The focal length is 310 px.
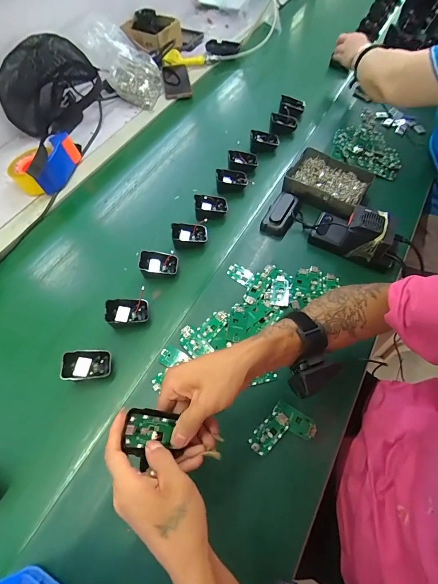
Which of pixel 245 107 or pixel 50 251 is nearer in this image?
pixel 50 251

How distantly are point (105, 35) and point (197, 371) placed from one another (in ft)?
3.019

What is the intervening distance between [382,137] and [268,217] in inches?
16.47

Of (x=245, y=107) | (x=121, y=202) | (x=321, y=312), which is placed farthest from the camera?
(x=245, y=107)

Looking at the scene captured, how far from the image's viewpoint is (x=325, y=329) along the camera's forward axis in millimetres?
381

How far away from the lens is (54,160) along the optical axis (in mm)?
686

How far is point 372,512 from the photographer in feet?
1.411

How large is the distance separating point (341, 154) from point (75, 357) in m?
0.713

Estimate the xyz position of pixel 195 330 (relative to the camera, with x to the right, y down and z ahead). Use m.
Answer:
(-0.039, 0.064, 0.513)

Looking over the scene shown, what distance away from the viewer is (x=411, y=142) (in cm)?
76.5

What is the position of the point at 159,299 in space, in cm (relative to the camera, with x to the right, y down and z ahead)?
(-10.9, 1.3, 56.9)

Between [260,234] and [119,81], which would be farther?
[119,81]

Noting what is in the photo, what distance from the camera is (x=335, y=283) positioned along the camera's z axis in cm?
56.7

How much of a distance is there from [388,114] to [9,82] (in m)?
0.943

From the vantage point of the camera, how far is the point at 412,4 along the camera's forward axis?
115.6cm

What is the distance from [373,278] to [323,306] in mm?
261

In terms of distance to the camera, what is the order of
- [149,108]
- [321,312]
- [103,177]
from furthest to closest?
1. [149,108]
2. [103,177]
3. [321,312]

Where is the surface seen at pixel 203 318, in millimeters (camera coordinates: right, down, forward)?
(-26, 44, 522)

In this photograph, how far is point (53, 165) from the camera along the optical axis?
68.5cm

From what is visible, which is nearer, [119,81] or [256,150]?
[256,150]

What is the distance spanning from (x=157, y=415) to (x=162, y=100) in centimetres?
88.8

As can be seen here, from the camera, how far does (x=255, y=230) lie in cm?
63.8

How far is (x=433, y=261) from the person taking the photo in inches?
32.49
